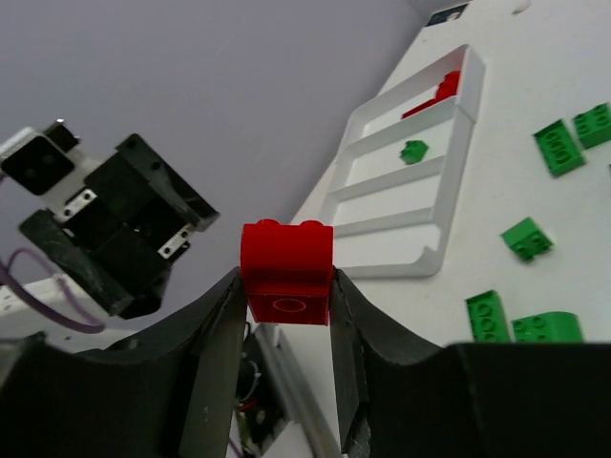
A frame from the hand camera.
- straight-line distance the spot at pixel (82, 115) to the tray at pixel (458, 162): 65.7 cm
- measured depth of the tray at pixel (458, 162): 49.7 cm
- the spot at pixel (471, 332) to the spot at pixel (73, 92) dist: 74.7 cm
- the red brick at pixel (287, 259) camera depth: 12.7 cm
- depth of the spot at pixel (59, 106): 66.7 cm
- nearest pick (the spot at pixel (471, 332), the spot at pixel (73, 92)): the spot at pixel (471, 332)
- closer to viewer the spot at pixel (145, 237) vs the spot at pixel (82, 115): the spot at pixel (145, 237)
